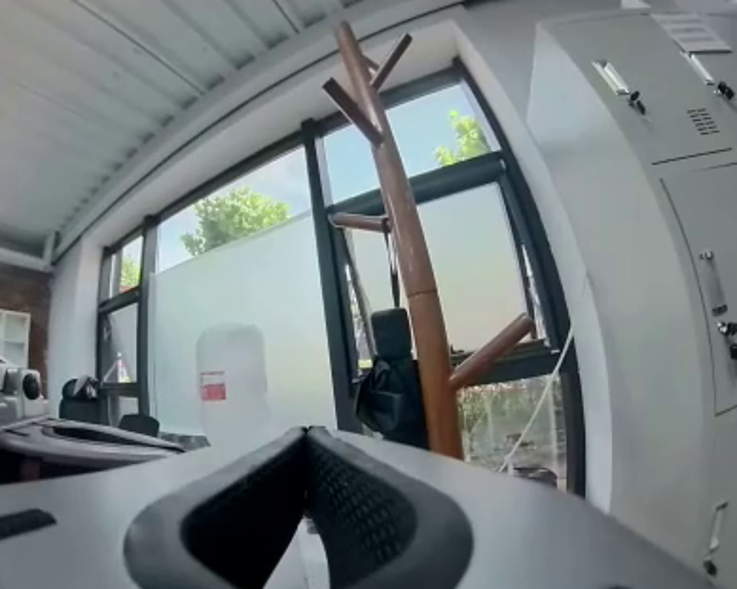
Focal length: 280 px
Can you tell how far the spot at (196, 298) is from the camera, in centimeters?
166.2
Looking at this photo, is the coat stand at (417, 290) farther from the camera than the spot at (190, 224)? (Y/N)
N
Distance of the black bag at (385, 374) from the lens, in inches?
11.3
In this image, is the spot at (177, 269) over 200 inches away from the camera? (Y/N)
N
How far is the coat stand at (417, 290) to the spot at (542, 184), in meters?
0.946
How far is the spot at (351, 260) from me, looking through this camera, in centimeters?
139.2
